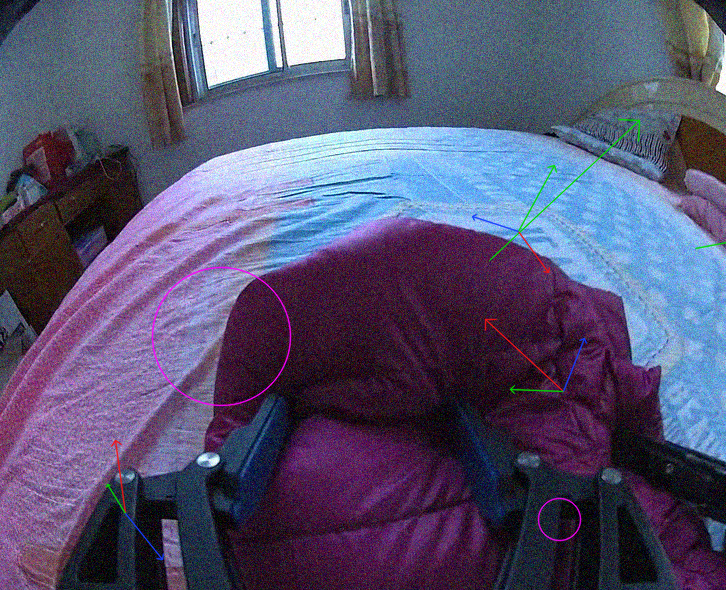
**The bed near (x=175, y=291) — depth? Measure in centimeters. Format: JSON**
{"estimate_cm": 31.7}

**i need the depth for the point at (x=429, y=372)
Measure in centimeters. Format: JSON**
{"estimate_cm": 11.4}

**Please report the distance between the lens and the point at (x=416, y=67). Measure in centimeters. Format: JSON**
{"estimate_cm": 145.3}

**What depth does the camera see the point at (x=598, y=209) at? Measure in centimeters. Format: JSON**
{"estimate_cm": 48.2}

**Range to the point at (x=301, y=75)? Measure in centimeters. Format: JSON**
{"estimate_cm": 145.9}

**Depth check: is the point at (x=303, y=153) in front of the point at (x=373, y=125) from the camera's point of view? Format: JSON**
{"estimate": true}

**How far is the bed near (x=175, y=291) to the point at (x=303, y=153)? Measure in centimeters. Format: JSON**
{"estimate_cm": 65.4}

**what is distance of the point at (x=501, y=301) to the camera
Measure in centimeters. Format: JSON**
{"estimate_cm": 11.7}

